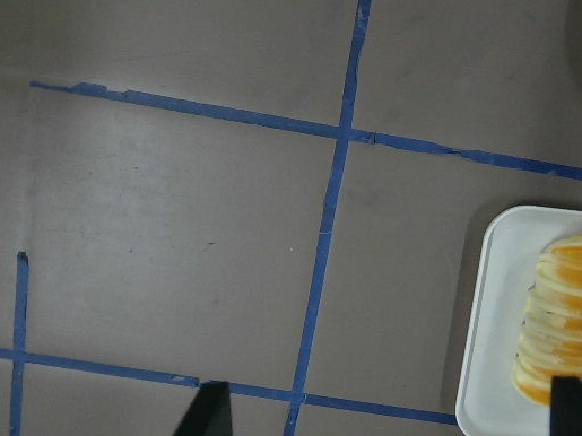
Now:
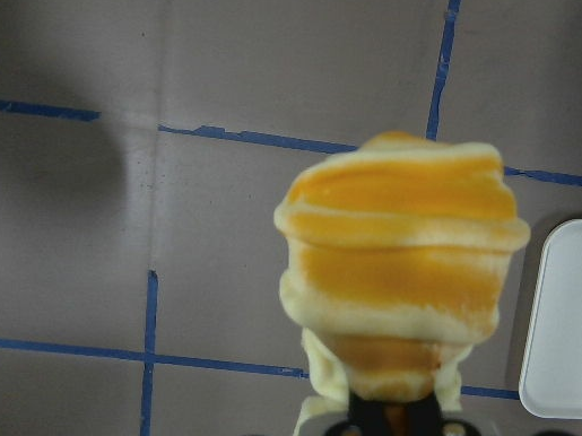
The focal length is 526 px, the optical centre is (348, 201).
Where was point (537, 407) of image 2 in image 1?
[478, 431]
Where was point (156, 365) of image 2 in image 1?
[27, 365]
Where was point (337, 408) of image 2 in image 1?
moved
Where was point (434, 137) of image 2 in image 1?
[351, 105]
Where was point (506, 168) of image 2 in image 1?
[437, 146]
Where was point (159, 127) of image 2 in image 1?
[31, 82]
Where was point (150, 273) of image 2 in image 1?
[20, 256]
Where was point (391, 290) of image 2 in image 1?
out of view
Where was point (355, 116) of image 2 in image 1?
[259, 78]
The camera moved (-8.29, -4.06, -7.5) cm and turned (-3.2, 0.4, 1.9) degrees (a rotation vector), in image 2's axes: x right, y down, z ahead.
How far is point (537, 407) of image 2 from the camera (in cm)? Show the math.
Match in image 1: (478, 431)
Lens distortion: small
With the camera's turn undone = (478, 431) rotated by (3.2, -0.4, -1.9) degrees = (478, 392)
Parallax in x = 478 − 537 = -59 px
Pixels from centre = 478 − 348 = 130 px
Depth = (focal length × move right − pixels from centre × move ahead) ÷ parallax = (526 × (-8.29) − 130 × (-7.5)) ÷ (-59) = (-4360.54 − (-975)) ÷ (-59) = -3385.54 ÷ (-59) = 57.4 cm
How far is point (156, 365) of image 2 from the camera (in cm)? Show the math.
Match in image 1: (27, 365)
Lens distortion: small
With the camera's turn undone = (27, 365) rotated by (3.2, -0.4, -1.9) degrees = (32, 344)
Parallax in x = 32 − 156 = -124 px
Pixels from centre = 32 − 348 = -316 px
Depth = (focal length × move right − pixels from centre × move ahead) ÷ parallax = (526 × (-8.29) − (-316) × (-7.5)) ÷ (-124) = (-4360.54 − 2370) ÷ (-124) = -6730.54 ÷ (-124) = 54.3 cm
